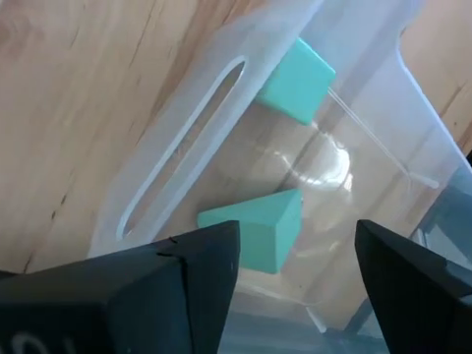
<question>So if I just push forward from here, do I pass within 0.9cm of the teal block at 257,211? (yes/no)</question>
<answer>No.</answer>
<question>Teleop check — nudging the hand 10cm forward, would it still be short of the teal block at 257,211? (yes/no)</question>
<answer>No.</answer>
